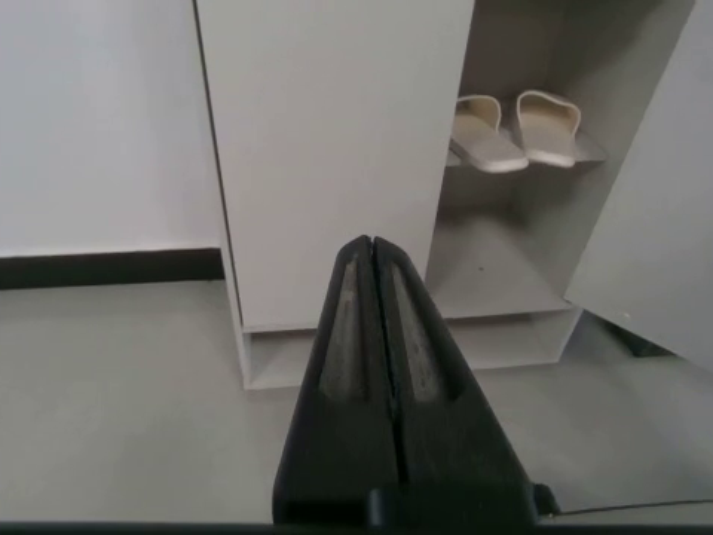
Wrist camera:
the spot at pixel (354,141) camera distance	511 mm.
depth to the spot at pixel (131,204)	782 mm.
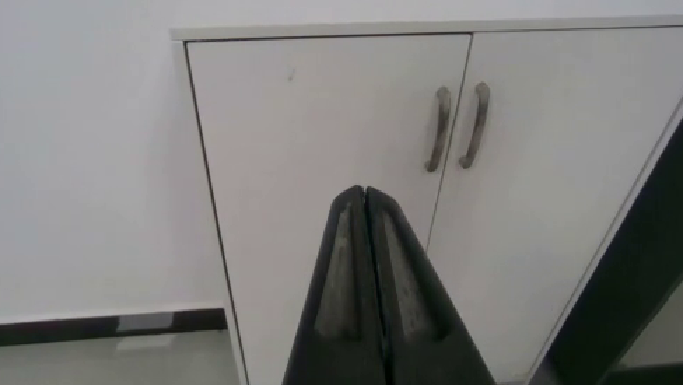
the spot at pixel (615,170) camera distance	556 mm.
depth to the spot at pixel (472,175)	519 mm.
